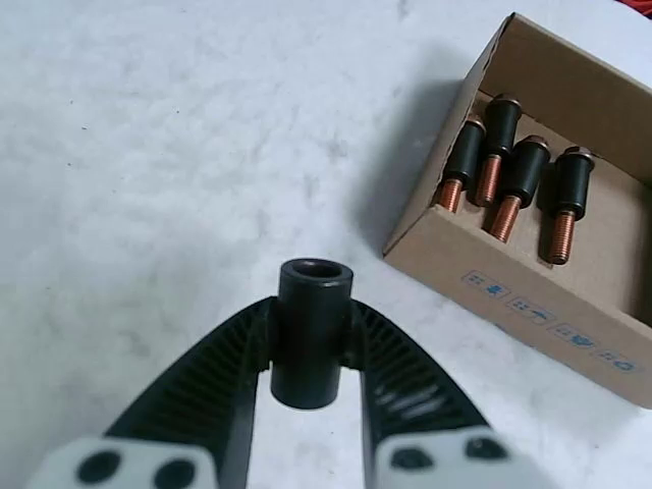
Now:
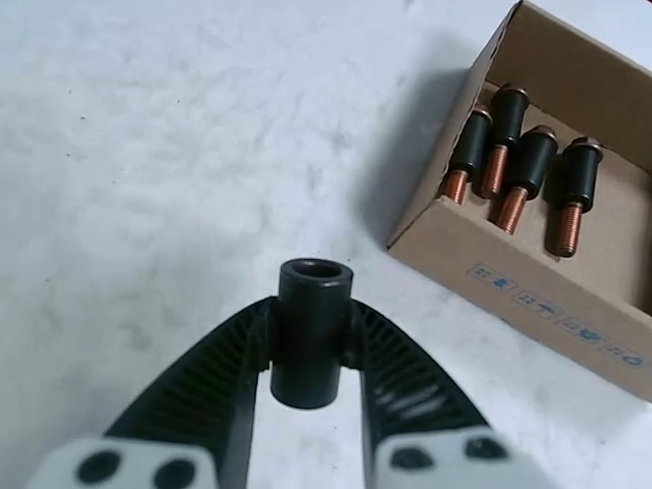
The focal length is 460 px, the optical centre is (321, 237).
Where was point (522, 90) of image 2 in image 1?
[514, 100]
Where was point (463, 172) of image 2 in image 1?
[457, 181]
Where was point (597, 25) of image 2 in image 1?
[589, 36]
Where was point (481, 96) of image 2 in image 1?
[475, 106]
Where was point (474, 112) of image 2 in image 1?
[467, 122]
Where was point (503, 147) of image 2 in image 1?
[497, 156]
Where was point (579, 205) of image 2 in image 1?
[571, 213]
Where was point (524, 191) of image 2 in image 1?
[517, 199]
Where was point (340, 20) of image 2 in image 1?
[337, 32]
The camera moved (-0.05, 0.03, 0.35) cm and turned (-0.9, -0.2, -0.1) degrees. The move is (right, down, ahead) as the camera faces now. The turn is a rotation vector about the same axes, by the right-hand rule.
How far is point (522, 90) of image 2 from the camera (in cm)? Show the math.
Match in image 1: (514, 100)
Lens distortion: small
Corrected for the turn = (514, 100) rotated by (0.9, 0.2, 0.1) degrees = (517, 92)
Disparity in x = 517 - 522 = -5 px, too small to triangulate
Estimated depth ≈ 25.2 cm
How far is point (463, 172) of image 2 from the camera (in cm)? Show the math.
Match in image 1: (457, 181)
Lens distortion: small
Corrected for the turn = (457, 181) rotated by (0.9, 0.2, 0.1) degrees = (459, 174)
Disparity in x = 459 - 463 = -4 px, too small to triangulate
Estimated depth ≈ 22.6 cm
